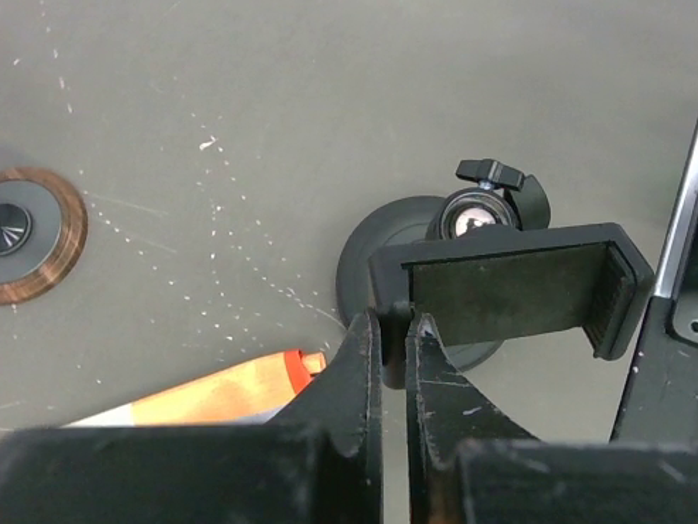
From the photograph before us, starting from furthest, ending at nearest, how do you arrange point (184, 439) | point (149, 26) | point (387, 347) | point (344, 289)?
1. point (149, 26)
2. point (344, 289)
3. point (387, 347)
4. point (184, 439)

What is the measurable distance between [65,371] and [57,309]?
41 millimetres

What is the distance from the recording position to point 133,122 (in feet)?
1.32

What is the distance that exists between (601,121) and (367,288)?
0.20 meters

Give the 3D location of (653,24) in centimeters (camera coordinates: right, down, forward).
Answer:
(22.5, -17.6, 38.8)

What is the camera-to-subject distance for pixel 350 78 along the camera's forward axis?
39.7 centimetres

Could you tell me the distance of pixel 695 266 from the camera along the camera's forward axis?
328mm

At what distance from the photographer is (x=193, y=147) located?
39.2 cm

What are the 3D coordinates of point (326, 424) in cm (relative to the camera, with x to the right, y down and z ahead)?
(-0.3, 2.3, 7.9)

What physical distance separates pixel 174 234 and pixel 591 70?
1.024 feet

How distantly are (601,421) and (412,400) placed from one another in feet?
0.90

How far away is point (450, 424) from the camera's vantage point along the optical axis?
0.250 ft

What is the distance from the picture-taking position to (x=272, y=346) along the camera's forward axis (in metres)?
0.35

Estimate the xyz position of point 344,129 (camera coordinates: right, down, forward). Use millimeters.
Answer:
(-2, -92, 386)

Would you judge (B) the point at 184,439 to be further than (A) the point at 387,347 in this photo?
No

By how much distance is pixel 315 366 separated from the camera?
32.2 centimetres

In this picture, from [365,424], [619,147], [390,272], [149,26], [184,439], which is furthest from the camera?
[149,26]

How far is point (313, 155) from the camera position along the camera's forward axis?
1.254 feet

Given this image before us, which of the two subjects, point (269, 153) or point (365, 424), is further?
point (269, 153)

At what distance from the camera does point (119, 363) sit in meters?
0.35

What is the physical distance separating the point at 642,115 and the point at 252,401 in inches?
12.62

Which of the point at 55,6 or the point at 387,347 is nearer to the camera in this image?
the point at 387,347
